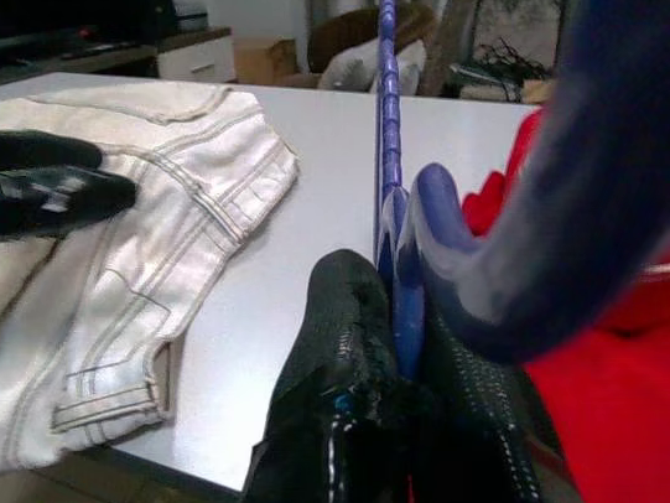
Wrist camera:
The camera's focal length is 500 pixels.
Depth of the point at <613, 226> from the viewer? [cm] 4.8
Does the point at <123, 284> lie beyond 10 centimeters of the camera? Yes
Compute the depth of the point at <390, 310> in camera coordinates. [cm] 7.6
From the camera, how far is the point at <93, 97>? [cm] 41.9
